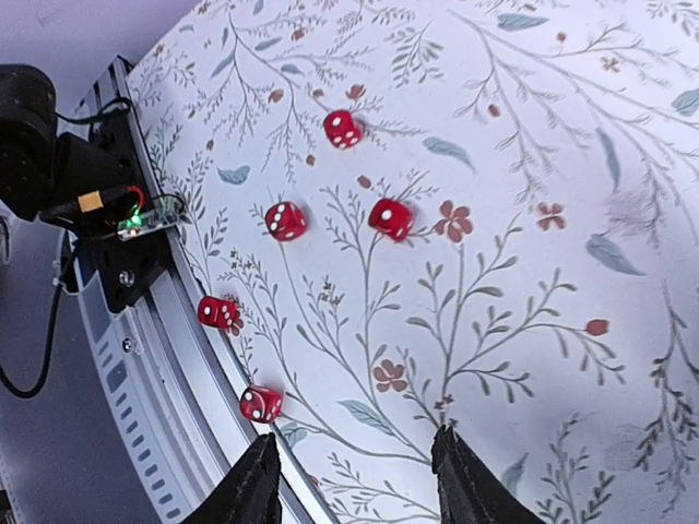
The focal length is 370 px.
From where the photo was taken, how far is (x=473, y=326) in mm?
155

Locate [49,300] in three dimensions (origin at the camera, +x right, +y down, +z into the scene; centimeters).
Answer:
(-29.7, 4.0, 28.2)

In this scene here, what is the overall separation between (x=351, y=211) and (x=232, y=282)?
0.259 ft

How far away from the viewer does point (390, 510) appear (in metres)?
0.148

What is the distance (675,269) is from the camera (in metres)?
0.125

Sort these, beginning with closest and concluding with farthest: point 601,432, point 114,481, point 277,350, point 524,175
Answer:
point 601,432 < point 524,175 < point 277,350 < point 114,481

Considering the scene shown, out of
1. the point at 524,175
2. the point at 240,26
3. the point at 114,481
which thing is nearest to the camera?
the point at 524,175

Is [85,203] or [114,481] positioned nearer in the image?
[85,203]

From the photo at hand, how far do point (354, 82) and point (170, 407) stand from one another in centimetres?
22.8

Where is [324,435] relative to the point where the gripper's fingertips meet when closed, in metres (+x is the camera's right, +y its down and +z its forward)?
(-0.014, 0.033, 0.074)

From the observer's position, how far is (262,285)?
19.7 centimetres

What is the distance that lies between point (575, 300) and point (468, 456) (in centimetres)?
10.1

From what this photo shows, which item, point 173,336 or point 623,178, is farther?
point 173,336

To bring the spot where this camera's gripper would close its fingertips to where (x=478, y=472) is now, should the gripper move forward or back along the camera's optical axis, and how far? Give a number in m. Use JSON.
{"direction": "back", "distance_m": 0.026}

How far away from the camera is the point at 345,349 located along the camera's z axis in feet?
0.568

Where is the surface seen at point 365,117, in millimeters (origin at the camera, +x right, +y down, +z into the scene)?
(8, -79, 196)

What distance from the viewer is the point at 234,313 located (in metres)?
0.197

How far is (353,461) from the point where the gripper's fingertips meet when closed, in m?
0.079

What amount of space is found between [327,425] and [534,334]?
105mm

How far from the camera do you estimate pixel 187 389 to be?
0.662 feet

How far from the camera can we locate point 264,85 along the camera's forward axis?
0.757 feet

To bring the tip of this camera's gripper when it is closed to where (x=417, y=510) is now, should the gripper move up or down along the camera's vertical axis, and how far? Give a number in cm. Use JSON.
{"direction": "down", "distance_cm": 6.4}

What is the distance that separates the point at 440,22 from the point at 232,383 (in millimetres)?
246

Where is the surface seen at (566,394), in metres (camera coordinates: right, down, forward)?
(0.092, 0.057, 0.134)

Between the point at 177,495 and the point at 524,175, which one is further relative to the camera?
the point at 177,495

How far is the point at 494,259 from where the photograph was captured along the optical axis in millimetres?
158

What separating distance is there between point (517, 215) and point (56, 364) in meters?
0.383
